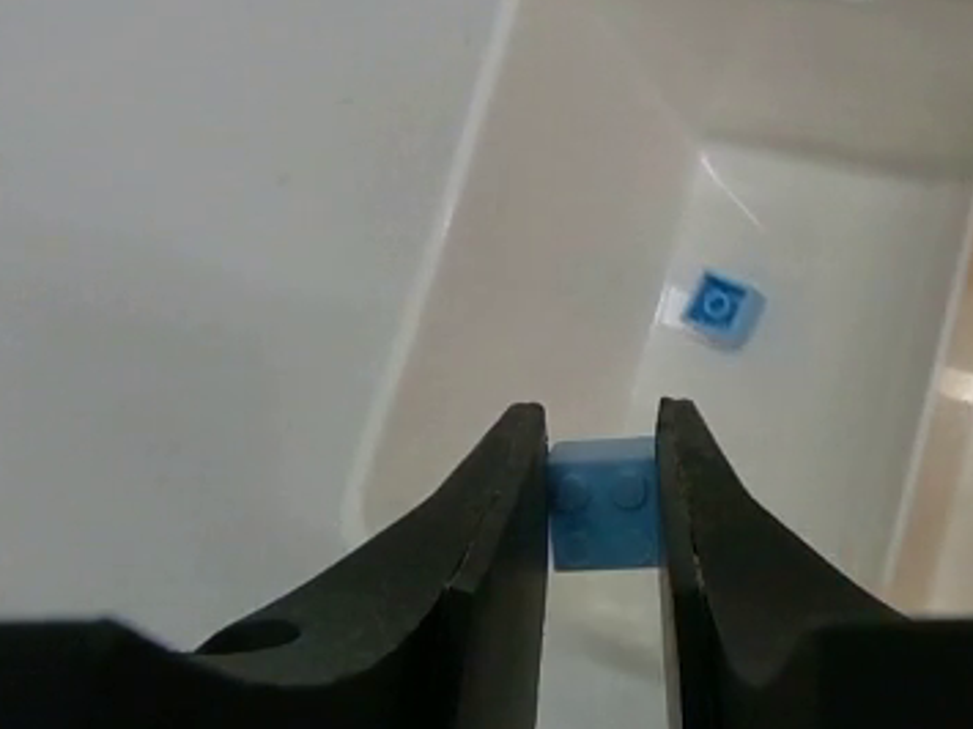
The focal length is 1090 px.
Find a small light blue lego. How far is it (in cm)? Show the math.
Position in the image: (604, 505)
Opposite edges: (599, 438), (606, 570)
Size in the image = sqrt((606 - 599)^2 + (570 - 438)^2) = 132 px
Actual size: about 1.7 cm
Distance from the camera = focal length * actual size / size in the image = 1090 * 1.7 / 132 = 14.0 cm
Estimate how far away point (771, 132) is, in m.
0.294
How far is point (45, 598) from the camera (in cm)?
36.8
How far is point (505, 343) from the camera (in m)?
0.249
